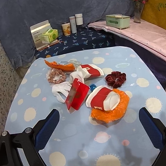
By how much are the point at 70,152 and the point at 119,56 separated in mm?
485

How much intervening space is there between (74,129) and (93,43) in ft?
2.367

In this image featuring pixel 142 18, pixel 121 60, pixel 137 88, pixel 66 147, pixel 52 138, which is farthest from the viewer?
pixel 142 18

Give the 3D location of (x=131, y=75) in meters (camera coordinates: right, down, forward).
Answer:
(0.199, -0.030, 0.377)

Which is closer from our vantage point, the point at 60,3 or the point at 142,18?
the point at 60,3

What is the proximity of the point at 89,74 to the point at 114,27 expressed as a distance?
0.645m

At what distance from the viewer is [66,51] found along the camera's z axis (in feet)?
2.371

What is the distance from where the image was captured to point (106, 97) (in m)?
0.255

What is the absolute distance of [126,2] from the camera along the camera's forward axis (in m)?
0.859

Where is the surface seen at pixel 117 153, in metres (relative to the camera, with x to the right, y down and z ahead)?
(0.079, 0.184, 0.198)

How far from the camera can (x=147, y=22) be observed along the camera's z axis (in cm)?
91.9

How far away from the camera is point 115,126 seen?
0.829 ft

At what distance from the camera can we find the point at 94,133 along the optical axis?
0.825 ft

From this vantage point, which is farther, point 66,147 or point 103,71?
point 103,71

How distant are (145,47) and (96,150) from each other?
0.603 meters

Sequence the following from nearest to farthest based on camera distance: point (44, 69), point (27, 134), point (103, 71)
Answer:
point (27, 134)
point (103, 71)
point (44, 69)

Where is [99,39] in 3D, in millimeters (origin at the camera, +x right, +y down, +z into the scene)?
(134, -382, 806)

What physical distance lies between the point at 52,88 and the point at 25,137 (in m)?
0.308

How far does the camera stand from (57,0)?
695mm

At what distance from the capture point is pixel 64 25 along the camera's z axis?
0.872 m

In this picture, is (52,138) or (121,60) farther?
(121,60)

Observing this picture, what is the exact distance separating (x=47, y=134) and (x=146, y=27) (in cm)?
113.6

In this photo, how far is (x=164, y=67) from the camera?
0.537m
